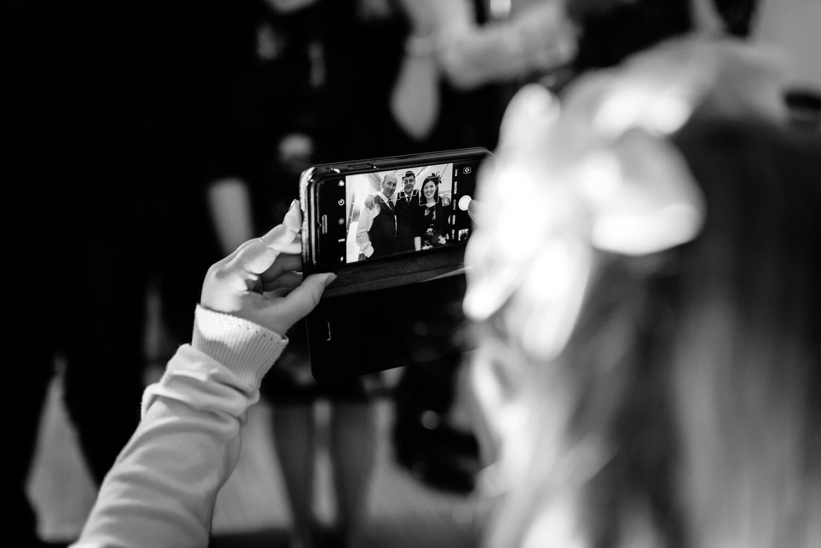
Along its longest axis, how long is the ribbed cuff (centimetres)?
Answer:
6
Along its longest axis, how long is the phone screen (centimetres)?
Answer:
12
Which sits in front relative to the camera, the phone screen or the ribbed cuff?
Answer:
ribbed cuff
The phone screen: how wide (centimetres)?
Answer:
6
